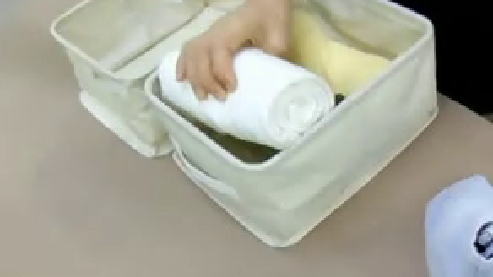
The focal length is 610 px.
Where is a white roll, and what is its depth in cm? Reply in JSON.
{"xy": [279, 100], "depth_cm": 59.7}
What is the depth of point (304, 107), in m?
0.614
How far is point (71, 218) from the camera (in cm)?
78.4
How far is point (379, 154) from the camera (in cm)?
67.4
